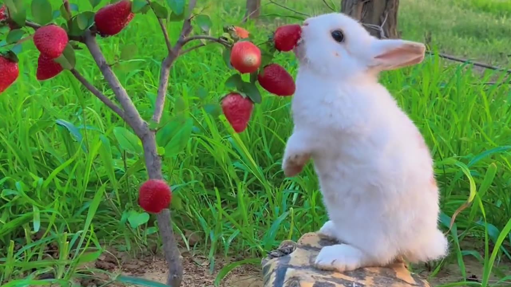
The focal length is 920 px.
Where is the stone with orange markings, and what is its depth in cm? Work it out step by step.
Location: (307, 275)
Opposite edges: (263, 261), (428, 284)
Size in pixels = √((428 − 263)² + (284 − 261)²) = 167 px
True size ≈ 15.0 cm
Depth = focal length × true size ÷ size in pixels = 920 × 15.0 ÷ 167 = 82.6 cm
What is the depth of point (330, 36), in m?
0.813
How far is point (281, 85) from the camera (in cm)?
79.0
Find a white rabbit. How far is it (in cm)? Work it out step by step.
Location: (361, 147)
Opposite edges: (327, 14), (390, 262)
Size in pixels = √((390 − 327)² + (262 − 14)²) = 256 px
True size ≈ 22.3 cm
Depth = focal length × true size ÷ size in pixels = 920 × 22.3 ÷ 256 = 80.1 cm
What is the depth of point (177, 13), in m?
0.771
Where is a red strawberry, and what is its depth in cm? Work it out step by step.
Location: (237, 110)
Opposite edges: (232, 92), (242, 130)
Size in pixels = √((242 − 232)² + (130 − 92)²) = 39 px
True size ≈ 3.4 cm
Depth = focal length × true size ÷ size in pixels = 920 × 3.4 ÷ 39 = 80.2 cm
